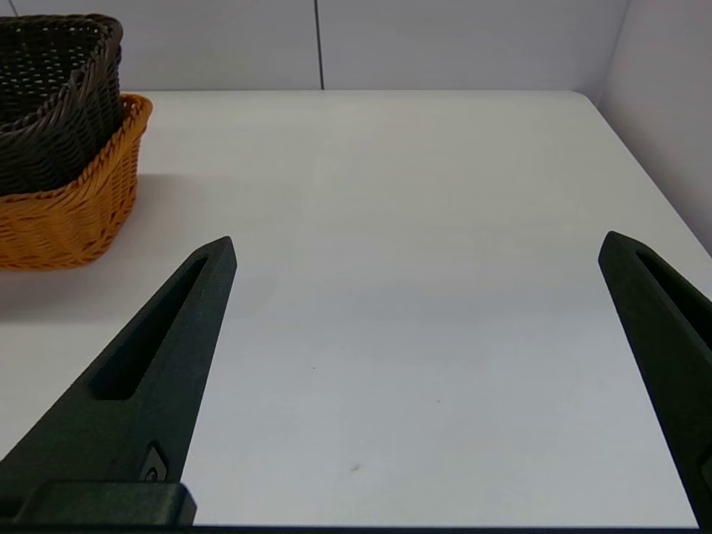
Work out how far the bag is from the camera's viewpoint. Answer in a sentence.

I don't see any bag in this image.

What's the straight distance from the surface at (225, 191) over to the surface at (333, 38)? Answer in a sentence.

Going straight from the surface at (225, 191) to the surface at (333, 38) covers 12.0 inches.

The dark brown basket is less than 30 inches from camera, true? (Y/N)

Y

